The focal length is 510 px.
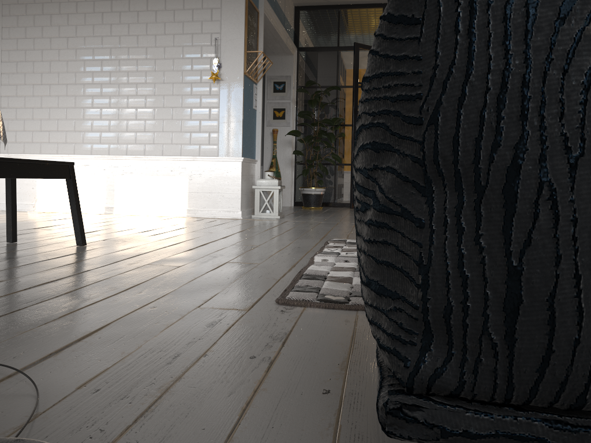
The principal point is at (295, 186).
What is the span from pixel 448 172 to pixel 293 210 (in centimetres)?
602

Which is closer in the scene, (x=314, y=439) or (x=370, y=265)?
(x=370, y=265)

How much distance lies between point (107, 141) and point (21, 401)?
458 centimetres

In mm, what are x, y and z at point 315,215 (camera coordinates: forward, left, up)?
(5678, -221, -321)

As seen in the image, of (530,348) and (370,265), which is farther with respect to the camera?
(370,265)

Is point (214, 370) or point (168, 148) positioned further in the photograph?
point (168, 148)

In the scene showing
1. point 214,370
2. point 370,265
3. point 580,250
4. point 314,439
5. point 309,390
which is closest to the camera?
point 580,250

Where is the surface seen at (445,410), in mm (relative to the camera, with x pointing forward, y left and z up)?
(394, -115, -173)

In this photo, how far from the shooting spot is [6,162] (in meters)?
2.26

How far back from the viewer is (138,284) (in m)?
1.83

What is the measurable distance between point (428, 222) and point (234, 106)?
15.2 ft

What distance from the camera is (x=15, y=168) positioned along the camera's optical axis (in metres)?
2.31

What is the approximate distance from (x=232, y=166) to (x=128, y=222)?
1.17 metres

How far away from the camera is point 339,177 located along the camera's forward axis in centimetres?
758

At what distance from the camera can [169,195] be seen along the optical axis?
16.6ft

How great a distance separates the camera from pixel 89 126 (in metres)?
5.17

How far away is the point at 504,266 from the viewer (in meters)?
0.38

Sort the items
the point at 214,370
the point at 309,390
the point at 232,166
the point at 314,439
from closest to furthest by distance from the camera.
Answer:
the point at 314,439
the point at 309,390
the point at 214,370
the point at 232,166

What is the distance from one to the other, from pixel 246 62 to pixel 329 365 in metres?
4.23

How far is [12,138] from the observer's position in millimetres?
5318

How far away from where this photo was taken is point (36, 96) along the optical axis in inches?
208

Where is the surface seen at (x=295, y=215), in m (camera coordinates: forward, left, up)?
(5.60, 0.00, -0.32)

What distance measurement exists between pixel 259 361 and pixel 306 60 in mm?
6947
